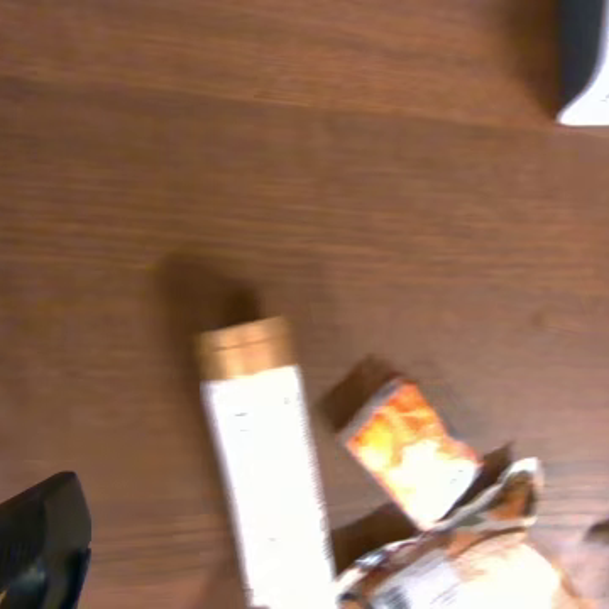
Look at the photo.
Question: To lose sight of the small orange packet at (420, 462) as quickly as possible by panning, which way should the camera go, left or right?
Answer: Left

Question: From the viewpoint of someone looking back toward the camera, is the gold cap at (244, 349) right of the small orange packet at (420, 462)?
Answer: Yes

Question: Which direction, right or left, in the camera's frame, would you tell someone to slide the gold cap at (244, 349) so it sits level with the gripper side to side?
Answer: Right

